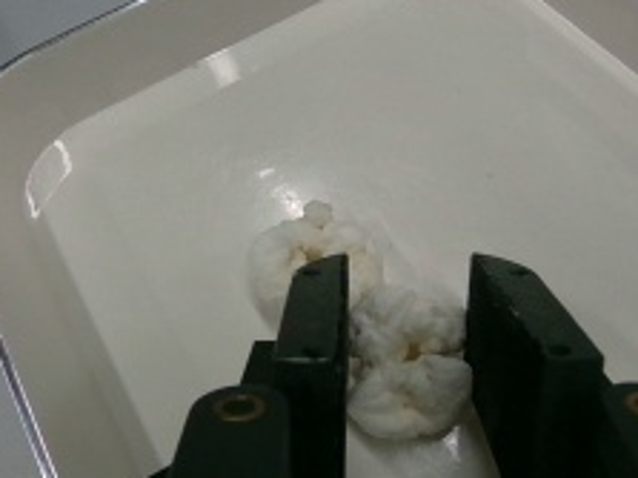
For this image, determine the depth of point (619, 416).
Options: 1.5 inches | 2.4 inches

2.4 inches

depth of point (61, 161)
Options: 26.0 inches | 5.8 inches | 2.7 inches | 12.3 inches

5.8 inches

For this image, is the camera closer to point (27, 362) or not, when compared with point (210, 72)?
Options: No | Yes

Yes

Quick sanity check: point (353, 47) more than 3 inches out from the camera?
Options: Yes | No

Yes

